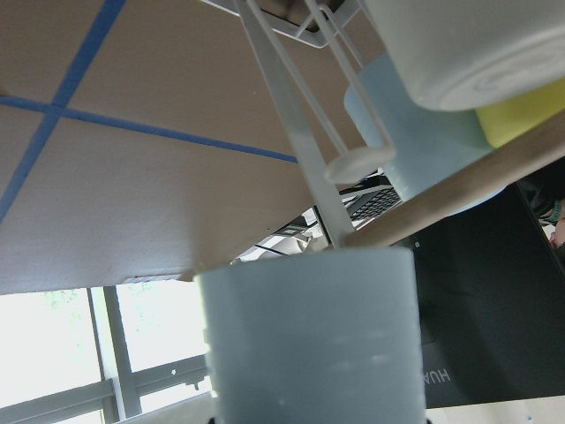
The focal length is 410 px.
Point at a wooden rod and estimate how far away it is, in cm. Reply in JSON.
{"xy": [540, 146], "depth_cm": 13.7}
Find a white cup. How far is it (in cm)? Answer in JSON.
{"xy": [471, 53], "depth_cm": 9.6}
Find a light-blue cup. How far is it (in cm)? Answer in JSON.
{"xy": [436, 143], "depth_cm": 20.8}
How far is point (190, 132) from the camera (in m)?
0.360
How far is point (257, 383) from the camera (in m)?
0.097
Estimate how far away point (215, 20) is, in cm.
25.9
